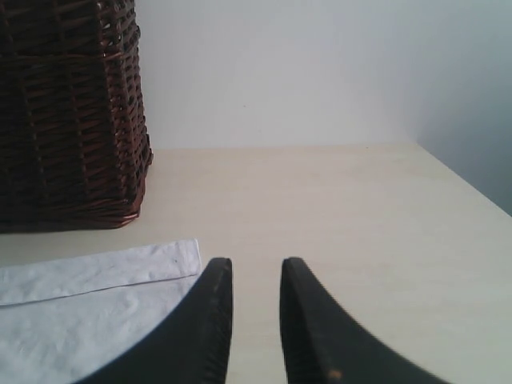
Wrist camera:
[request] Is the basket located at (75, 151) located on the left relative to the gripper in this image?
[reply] yes
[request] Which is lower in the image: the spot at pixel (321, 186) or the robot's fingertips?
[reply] the robot's fingertips
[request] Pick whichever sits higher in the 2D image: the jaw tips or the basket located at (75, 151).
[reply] the basket located at (75, 151)
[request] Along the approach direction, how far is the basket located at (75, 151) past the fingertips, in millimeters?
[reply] 312
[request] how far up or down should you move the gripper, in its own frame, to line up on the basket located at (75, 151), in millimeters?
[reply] down: 53
